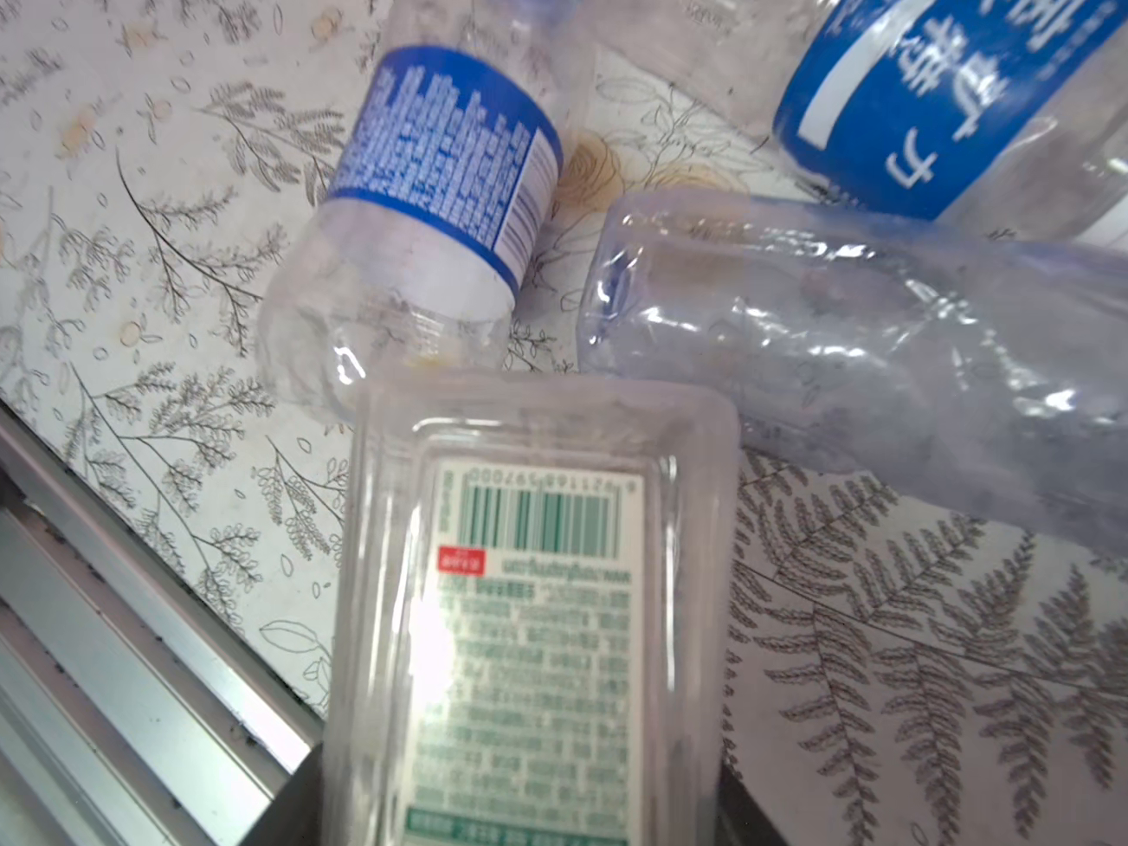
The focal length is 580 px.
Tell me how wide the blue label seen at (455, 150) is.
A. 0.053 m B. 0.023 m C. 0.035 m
A. 0.053 m
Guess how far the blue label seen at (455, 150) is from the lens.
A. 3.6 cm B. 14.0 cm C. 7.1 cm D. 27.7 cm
B. 14.0 cm
